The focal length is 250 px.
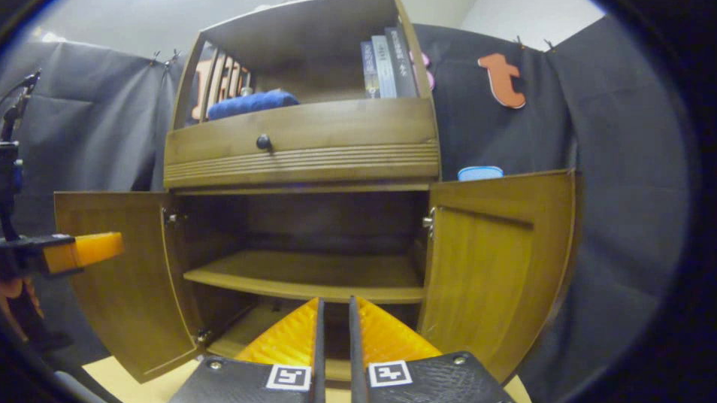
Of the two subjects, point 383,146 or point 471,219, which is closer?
point 471,219

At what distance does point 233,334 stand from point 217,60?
983 millimetres

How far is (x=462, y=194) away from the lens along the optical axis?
0.24 metres

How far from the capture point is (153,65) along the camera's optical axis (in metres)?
0.66

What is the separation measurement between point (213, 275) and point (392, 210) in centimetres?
47.9

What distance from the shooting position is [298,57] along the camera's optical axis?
70.1cm

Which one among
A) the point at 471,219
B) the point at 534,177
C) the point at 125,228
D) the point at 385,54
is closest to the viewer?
the point at 534,177

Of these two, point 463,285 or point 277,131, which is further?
point 277,131

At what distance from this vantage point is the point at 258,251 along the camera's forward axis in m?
0.61

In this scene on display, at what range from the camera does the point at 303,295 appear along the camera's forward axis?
0.39 meters

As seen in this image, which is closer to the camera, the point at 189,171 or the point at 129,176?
the point at 189,171

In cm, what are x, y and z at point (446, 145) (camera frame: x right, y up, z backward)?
(30.6, 21.6, -77.4)

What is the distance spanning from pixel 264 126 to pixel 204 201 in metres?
0.29

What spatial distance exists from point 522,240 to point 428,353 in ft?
0.34

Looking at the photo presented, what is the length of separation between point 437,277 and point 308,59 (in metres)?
0.86

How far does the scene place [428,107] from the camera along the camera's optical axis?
0.35 m

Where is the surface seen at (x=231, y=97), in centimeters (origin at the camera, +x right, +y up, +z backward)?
(-42.7, 41.1, -66.9)

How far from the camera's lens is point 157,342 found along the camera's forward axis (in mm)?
278

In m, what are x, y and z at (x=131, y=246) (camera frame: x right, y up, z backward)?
(-0.397, -0.095, -0.276)

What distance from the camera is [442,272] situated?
0.30 metres

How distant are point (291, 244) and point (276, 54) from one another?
74.0cm

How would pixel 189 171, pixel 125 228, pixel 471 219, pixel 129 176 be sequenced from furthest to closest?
pixel 129 176
pixel 189 171
pixel 125 228
pixel 471 219

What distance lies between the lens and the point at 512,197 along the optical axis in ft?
0.48
